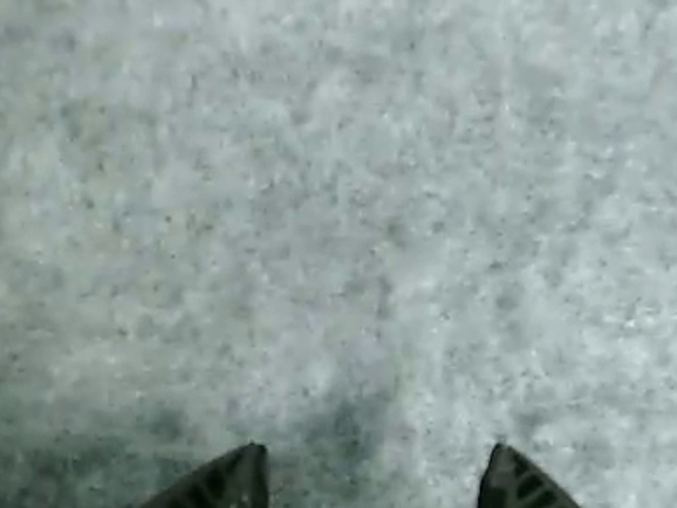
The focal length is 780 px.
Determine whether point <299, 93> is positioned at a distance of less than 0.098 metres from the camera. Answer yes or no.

no

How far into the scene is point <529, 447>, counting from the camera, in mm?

roughly 148 millimetres

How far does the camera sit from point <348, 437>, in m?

roughly 0.145 metres

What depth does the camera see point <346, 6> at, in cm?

roughly 17.6 centimetres

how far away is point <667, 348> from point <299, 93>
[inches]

roughly 3.6 inches

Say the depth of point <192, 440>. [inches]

roughly 5.6 inches

